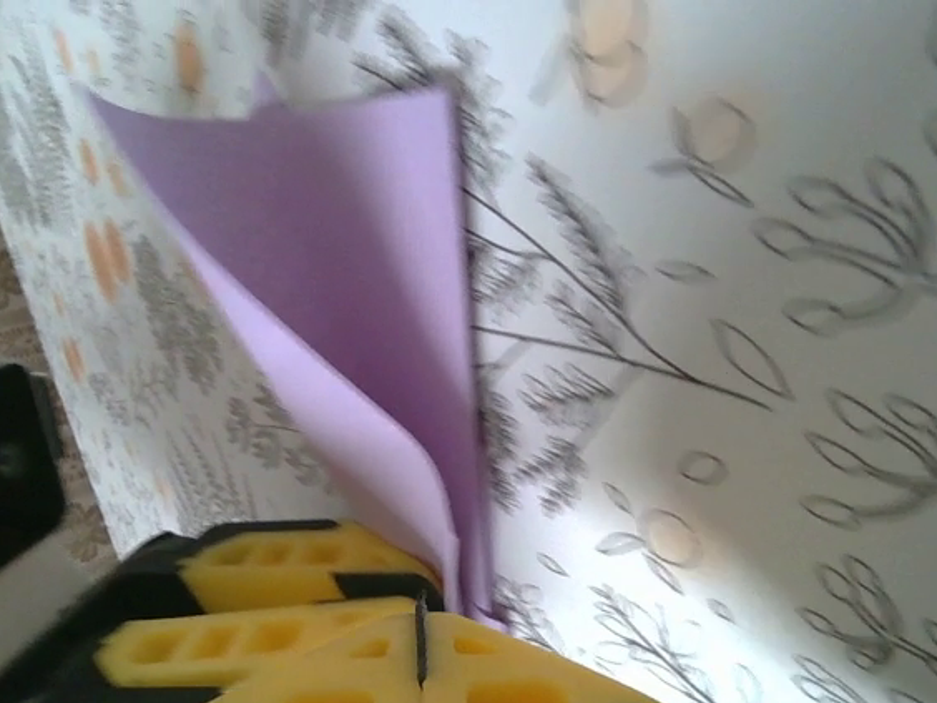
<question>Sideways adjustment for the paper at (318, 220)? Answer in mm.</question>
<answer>Left 19 millimeters</answer>
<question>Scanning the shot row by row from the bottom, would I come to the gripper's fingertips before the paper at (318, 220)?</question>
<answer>Yes</answer>
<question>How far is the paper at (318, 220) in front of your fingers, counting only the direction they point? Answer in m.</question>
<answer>0.060 meters</answer>
